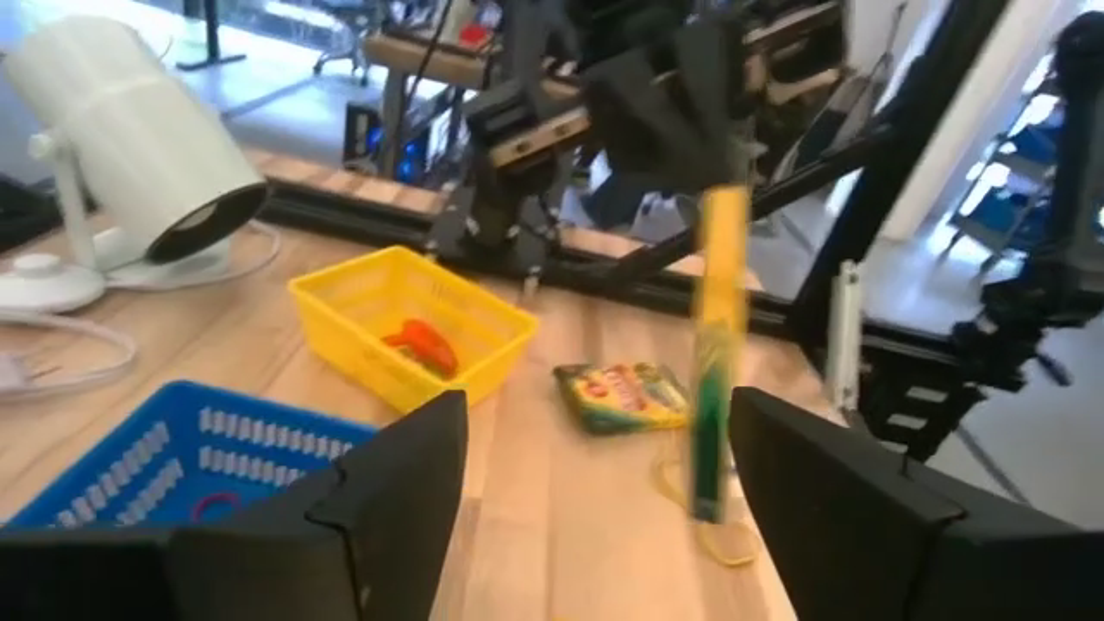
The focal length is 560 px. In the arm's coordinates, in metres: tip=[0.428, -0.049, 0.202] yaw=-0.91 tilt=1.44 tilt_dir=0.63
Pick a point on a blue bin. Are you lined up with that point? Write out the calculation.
Blue bin: pixel (213, 447)
Where the gripper would land if it went straight down: below the picture
Gap right in the picture ≈ -0.162 m
Gap up in the picture ≈ 0.146 m
Picture right, in the arm's axes = (cos(yaw), sin(yaw)) = (cos(-0.91), sin(-0.91)) = (0.614, -0.790)
Picture up, in the arm's axes = (-sin(yaw), cos(yaw)) = (0.790, 0.614)
Move = gap right * picture right + gap up * picture up = -0.162 * (0.614, -0.790) + 0.146 * (0.790, 0.614) = (0.016, 0.218) m
Target = tip + move = (0.428, -0.049) + (0.016, 0.218) = (0.444, 0.169) m
Distance to move = sqrt(0.016^2 + 0.218^2) = 0.219 m
Lined up (within 0.02 m)? 0.219 >= 0.02, so no
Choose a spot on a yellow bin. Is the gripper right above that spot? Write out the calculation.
Yellow bin: pixel (388, 287)
Where the gripper would land if it went straight down: below the picture
Gap right in the picture ≈ -0.118 m
Gap up in the picture ≈ 0.341 m
Picture right, in the arm's axes = (cos(yaw), sin(yaw)) = (cos(-0.91), sin(-0.91)) = (0.614, -0.790)
Picture up, in the arm's axes = (-sin(yaw), cos(yaw)) = (0.790, 0.614)
Move = gap right * picture right + gap up * picture up = -0.118 * (0.614, -0.790) + 0.341 * (0.790, 0.614) = (0.197, 0.303) m
Target = tip + move = (0.428, -0.049) + (0.197, 0.303) = (0.625, 0.254) m
Distance to move = sqrt(0.197^2 + 0.303^2) = 0.361 m
Lined up (within 0.02 m)? 0.361 >= 0.02, so no
